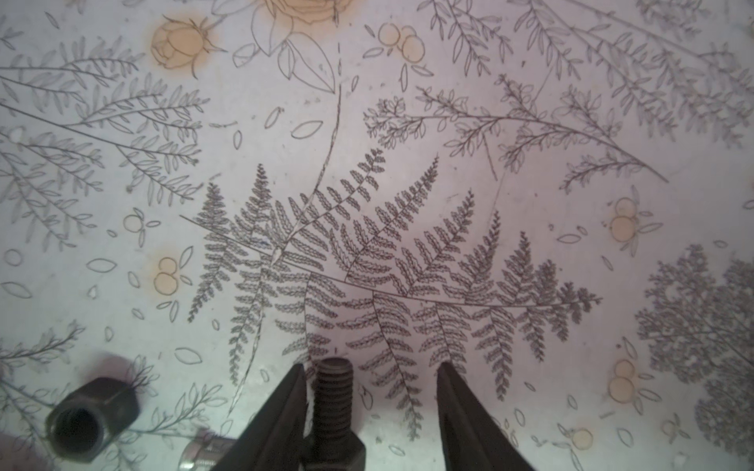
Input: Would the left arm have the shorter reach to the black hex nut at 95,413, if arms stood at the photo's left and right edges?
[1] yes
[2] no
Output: 1
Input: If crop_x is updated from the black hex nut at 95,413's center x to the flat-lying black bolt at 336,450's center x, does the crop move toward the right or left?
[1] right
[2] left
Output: 1
